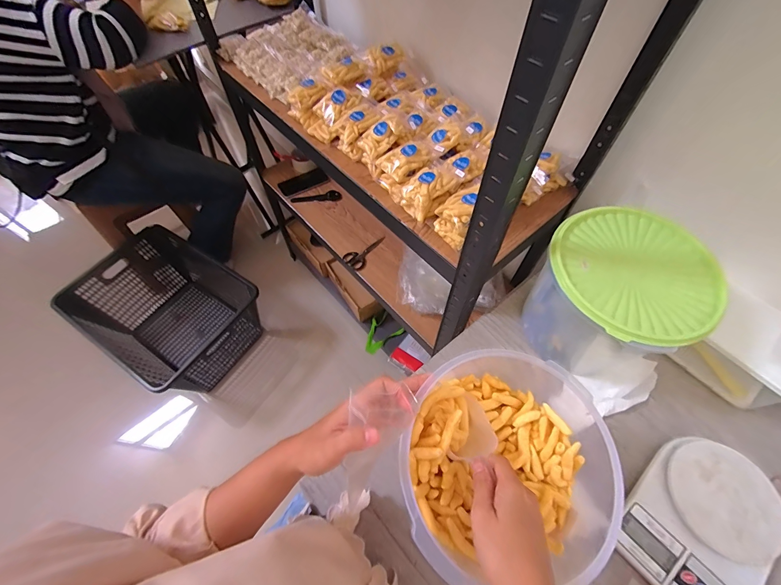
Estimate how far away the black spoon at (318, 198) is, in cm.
113.6
